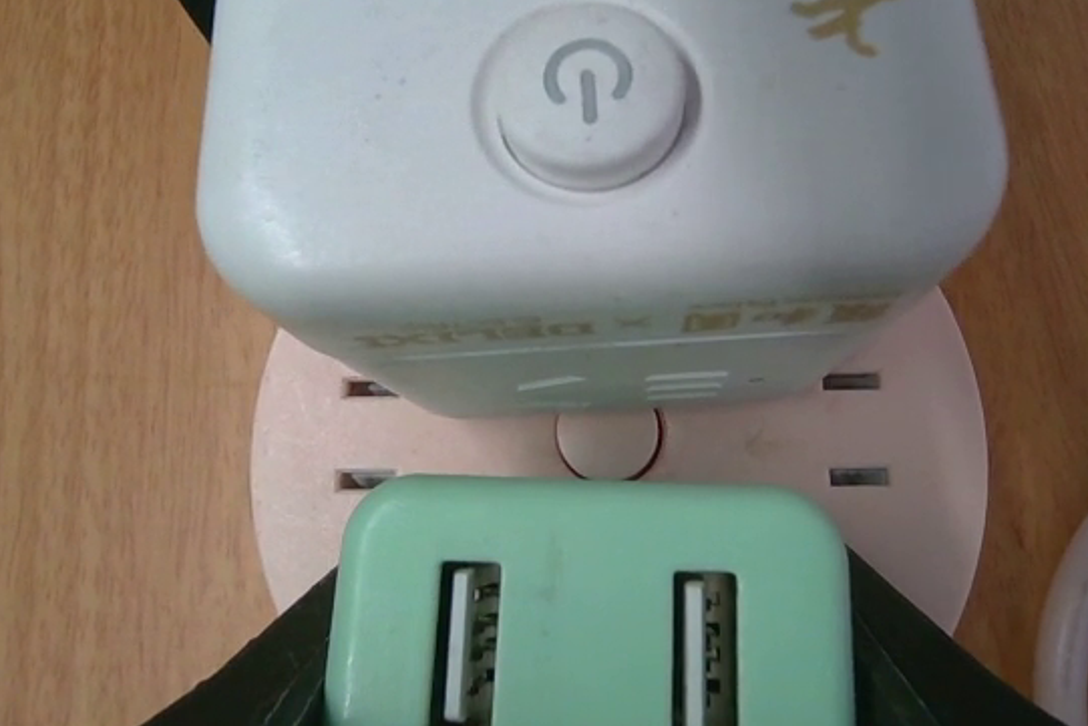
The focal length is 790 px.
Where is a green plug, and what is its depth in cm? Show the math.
Pixel: (586, 622)
Opposite edges: (332, 629), (849, 629)
Span in pixels = 849 - 332 = 517 px
Real span ≈ 3.9 cm
Depth = focal length · real span / span in pixels = 790 · 3.9 / 517 = 6.0 cm
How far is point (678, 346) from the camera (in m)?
0.067
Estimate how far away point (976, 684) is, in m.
0.058
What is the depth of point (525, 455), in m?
0.122
